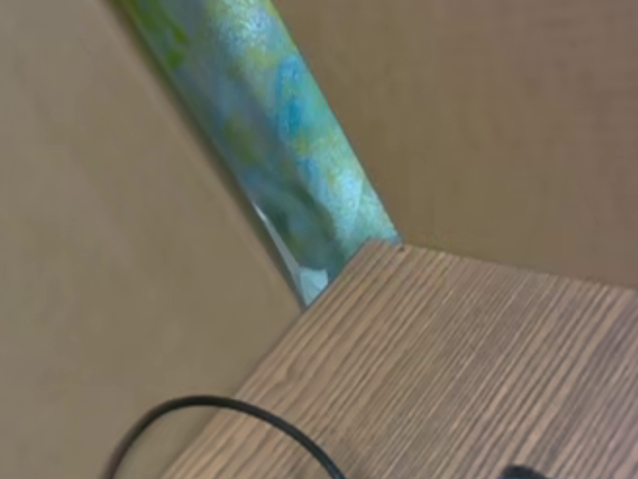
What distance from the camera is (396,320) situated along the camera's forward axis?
373 millimetres

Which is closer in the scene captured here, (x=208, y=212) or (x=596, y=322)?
(x=596, y=322)

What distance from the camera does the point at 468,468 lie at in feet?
0.945

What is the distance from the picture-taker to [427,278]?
15.28 inches

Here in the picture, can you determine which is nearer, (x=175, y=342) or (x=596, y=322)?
(x=596, y=322)

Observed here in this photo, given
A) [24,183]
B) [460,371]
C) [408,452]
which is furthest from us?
[460,371]

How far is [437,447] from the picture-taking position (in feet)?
0.992

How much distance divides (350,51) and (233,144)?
10.6cm

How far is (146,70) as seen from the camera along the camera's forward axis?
12.53 inches

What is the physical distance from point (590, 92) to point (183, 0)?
204 mm

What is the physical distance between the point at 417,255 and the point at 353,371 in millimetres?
91

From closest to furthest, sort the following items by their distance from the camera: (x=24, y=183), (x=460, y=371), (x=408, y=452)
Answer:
(x=24, y=183) < (x=408, y=452) < (x=460, y=371)

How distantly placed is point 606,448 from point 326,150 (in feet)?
0.733

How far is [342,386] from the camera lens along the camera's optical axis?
35.3 cm

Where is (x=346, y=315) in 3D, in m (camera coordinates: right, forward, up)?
(0.015, 0.395, -0.047)

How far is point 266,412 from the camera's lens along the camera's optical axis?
1.183 feet

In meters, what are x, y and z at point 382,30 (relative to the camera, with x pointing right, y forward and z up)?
(0.028, 0.303, 0.096)

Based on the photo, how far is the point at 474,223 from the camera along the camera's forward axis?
0.362 meters

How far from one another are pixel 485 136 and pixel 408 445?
0.149 metres

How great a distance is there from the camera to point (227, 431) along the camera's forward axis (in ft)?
1.187

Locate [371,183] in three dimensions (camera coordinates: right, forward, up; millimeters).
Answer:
(30, 395, 34)

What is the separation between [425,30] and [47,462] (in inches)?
10.78
